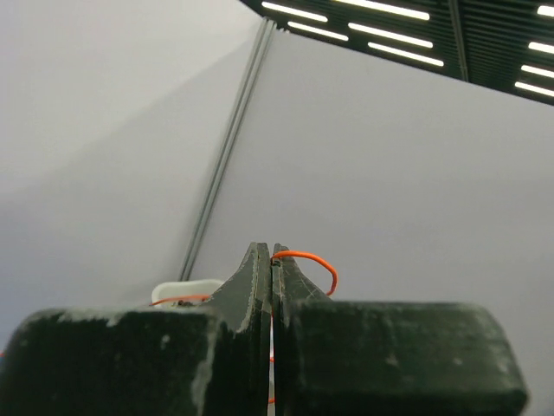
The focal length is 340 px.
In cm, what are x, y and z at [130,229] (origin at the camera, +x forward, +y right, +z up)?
(91.6, -39.9, -5.2)

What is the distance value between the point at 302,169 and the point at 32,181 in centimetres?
62.4

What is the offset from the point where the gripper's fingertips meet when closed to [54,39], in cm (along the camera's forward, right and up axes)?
(43.7, -38.7, 31.5)

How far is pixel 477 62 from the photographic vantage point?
309.9 centimetres

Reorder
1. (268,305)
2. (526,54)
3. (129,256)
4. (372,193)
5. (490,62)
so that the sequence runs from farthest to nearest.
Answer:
(490,62) > (526,54) > (129,256) > (372,193) > (268,305)

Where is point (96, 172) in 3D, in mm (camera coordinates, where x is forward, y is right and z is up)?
(761, -409, 83)

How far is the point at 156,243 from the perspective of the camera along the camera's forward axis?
102.4 cm

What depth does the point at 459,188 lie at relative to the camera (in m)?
0.758

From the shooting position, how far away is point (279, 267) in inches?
4.34

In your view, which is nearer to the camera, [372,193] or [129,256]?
[372,193]

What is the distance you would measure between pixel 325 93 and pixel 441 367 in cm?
94.1

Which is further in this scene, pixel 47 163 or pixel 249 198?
pixel 249 198

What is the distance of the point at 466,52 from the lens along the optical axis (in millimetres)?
3045

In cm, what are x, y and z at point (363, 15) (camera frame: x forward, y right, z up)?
(316.4, 80.1, 182.7)

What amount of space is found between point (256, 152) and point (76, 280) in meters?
0.590

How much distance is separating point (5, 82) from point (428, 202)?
858mm

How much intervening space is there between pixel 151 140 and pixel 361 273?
63.0 centimetres

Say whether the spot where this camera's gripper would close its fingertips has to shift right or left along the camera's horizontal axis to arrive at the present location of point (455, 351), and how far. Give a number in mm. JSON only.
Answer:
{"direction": "right", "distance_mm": 20}

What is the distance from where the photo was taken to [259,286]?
0.307 ft

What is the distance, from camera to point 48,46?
0.584m

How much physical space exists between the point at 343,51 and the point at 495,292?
679 mm

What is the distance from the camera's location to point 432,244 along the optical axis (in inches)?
31.13

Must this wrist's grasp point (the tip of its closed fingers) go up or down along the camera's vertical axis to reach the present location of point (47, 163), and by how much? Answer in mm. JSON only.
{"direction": "up", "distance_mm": 110}

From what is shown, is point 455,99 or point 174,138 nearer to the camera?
point 455,99

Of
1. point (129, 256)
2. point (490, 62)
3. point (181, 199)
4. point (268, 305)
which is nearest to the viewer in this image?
point (268, 305)

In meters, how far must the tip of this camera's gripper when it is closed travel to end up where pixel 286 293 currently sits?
0.061

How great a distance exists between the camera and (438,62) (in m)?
3.332
